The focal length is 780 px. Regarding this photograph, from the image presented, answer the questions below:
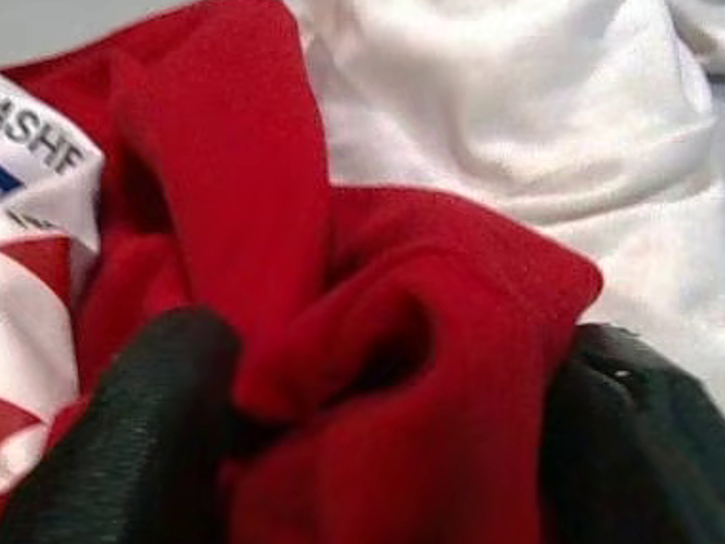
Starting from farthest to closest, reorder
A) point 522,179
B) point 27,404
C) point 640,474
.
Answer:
point 522,179 → point 27,404 → point 640,474

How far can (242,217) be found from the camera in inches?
4.93

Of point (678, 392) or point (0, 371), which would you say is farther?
point (0, 371)

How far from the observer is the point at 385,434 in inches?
2.68

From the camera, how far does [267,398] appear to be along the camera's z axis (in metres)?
0.087

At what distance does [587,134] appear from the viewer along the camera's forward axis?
0.501 ft

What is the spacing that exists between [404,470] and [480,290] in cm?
1.9

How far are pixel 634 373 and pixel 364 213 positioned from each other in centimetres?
5.4

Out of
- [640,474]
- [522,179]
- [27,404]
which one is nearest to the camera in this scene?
[640,474]

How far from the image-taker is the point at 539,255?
0.334 feet

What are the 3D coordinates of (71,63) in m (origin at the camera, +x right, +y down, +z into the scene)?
(-0.083, -0.059, 0.218)

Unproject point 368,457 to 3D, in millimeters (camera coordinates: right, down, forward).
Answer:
(1, 16, 68)

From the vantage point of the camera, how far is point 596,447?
73 mm

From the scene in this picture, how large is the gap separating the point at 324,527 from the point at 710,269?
0.097m

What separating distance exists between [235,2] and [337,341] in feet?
0.436

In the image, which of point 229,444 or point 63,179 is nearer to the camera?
point 229,444

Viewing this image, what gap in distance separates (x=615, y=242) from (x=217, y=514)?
9.3 cm

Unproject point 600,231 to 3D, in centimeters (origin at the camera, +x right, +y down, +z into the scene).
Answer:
(4.3, -0.7, 14.3)

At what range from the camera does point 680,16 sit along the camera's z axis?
19.1 centimetres

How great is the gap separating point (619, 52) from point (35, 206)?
119 mm

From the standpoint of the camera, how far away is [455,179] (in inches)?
6.27

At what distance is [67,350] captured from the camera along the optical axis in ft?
0.406

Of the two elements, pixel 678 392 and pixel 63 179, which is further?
pixel 63 179
